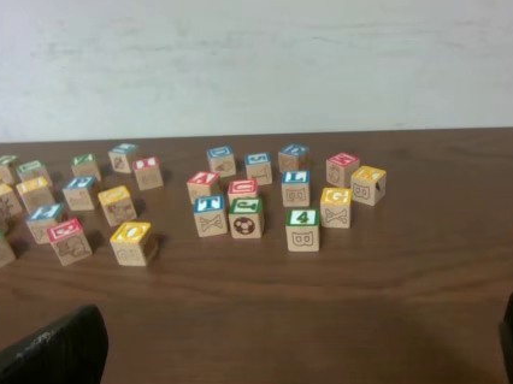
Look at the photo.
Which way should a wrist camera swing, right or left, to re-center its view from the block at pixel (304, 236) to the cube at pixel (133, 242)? Left
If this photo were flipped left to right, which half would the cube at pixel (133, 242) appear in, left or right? Right
